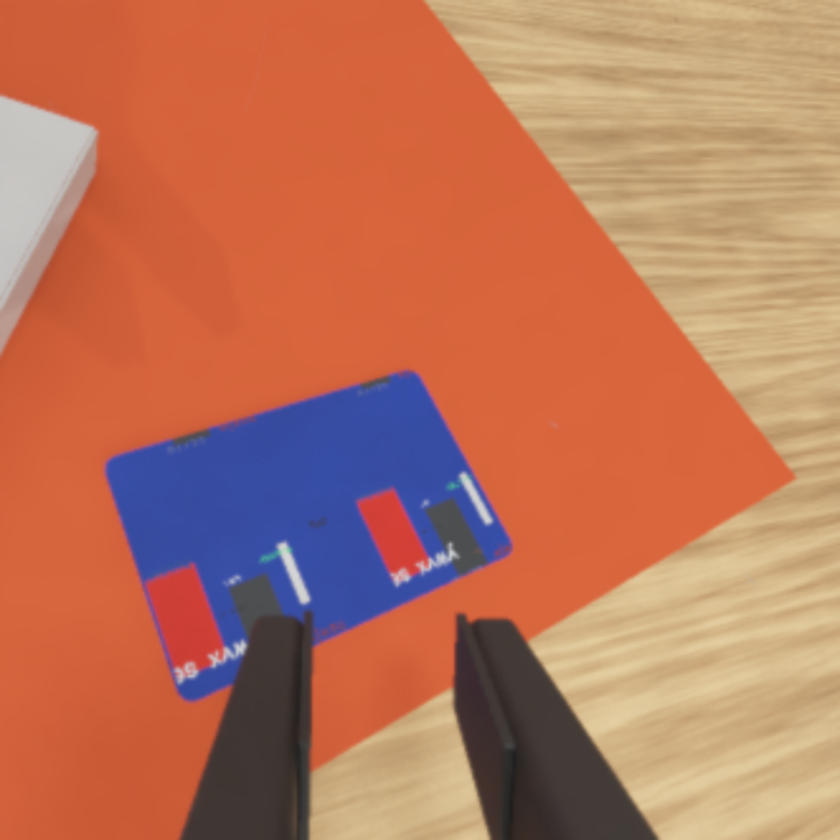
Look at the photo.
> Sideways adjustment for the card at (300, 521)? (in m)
0.014 m left.
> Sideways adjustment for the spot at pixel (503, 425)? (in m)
0.041 m right.
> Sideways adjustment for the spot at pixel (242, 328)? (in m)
0.030 m left.
